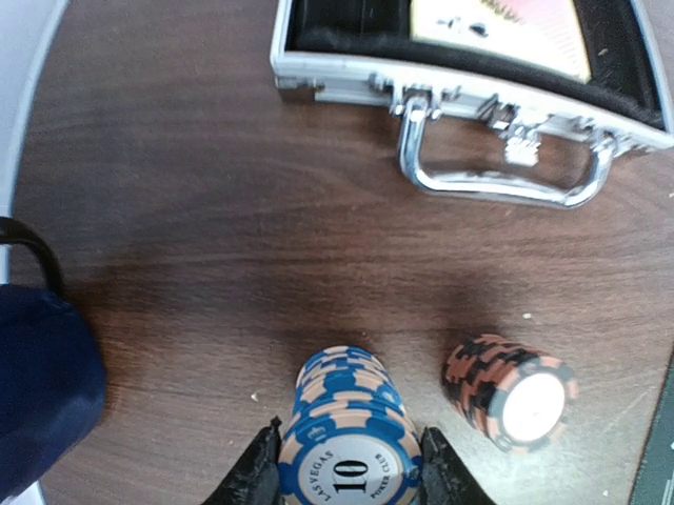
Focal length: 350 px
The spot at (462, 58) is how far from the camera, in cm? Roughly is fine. 11 centimeters from the camera.
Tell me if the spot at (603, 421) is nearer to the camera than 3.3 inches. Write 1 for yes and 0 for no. 0
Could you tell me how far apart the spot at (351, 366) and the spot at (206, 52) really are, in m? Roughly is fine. Somewhere around 0.16 meters.
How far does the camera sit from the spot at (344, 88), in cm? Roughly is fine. 13 centimeters.
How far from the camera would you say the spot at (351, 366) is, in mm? It's about 119 millimeters away.
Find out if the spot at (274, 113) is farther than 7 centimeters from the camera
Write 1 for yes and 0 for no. 1
